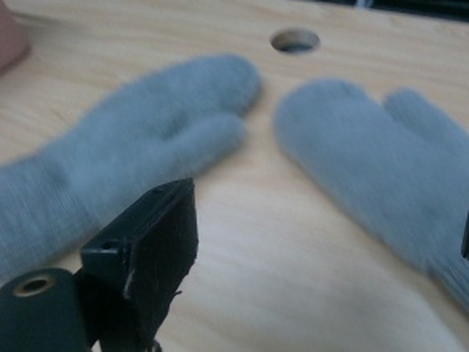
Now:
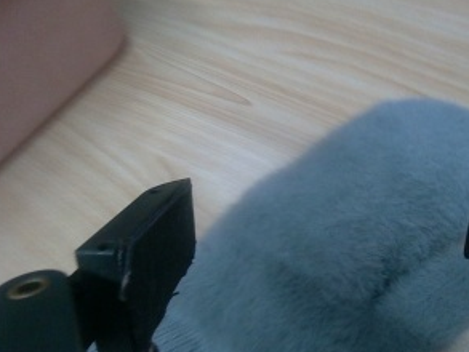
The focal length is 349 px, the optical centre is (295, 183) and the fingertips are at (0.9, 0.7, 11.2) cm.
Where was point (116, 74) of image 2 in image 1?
[20, 68]
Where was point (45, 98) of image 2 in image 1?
out of view
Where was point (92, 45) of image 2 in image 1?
[0, 46]
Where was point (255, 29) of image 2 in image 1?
[124, 37]
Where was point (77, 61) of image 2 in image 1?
out of view
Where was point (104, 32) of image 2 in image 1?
[10, 38]
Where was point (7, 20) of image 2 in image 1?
out of view
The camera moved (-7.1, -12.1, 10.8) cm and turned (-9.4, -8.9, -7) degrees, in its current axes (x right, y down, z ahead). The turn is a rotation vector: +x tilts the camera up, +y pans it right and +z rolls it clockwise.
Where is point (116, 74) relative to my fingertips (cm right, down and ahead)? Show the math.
In image 1: (20, 68)
Lens distortion: small
Corrected for the turn = (20, 68) rotated by (9.4, 8.9, 7) degrees = (101, -14)
Disparity in y = -14 - 74 = -88 px
Pixels from centre = -14 - 183 = -197 px
Depth = (focal length × move down - pixels from centre × move ahead) / disparity = (349 × (-12.1) - (-197) × 10.8) / (-88) = (-4222.9 - (-2127.6)) / (-88) = -2095.3 / (-88) = 23.8 cm
Right of the camera = (x - centre x) × depth / focal length = (116 - 295) × 23.8 / 349 = -12.2 cm
Down from the camera = (y - centre y) × depth / focal length = (74 - 183) × 23.8 / 349 = -7.4 cm
Offset = (right, down, depth) - fingertips = (-12.2, -7.4, 23.8) - (0.9, 0.7, 11.2) = (-13.1, -8.1, 12.6) cm
Between the fingers? no
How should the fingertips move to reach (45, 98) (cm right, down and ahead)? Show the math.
In image 1: out of view, so can't triangulate
Depth ≈ 20.9 cm
Right of the camera ≈ -15.1 cm
Down from the camera ≈ -5.2 cm
Offset = (right, down, depth) - fingertips = (-15.1, -5.2, 20.9) - (0.9, 0.7, 11.2) = (-16.0, -5.9, 9.7) cm
Between the fingers? no
